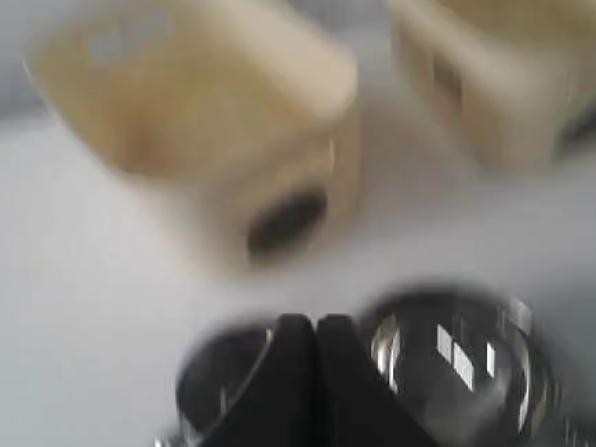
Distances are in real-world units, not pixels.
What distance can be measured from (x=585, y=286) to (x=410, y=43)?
0.234 metres

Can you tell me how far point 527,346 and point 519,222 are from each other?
0.160 m

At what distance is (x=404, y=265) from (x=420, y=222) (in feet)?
0.136

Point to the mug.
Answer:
(218, 386)

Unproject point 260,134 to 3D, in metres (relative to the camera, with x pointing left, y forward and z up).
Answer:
(0.034, 0.600, 0.079)

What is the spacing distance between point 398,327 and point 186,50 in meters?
0.352

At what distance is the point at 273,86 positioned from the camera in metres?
0.596

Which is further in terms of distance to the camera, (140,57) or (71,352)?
(140,57)

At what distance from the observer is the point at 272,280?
0.497m

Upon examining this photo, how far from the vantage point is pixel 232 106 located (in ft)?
2.071

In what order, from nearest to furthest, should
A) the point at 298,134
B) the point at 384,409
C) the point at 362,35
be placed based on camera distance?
the point at 384,409
the point at 298,134
the point at 362,35

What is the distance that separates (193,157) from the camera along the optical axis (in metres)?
0.593

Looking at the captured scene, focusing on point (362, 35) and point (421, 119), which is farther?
point (362, 35)

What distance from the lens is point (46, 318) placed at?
1.664 ft

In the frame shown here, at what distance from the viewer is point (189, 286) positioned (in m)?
0.506

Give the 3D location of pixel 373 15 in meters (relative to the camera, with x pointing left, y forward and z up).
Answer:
(-0.086, 0.762, 0.237)

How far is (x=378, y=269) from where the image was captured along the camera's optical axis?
49.1cm

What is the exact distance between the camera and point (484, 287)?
0.469 meters
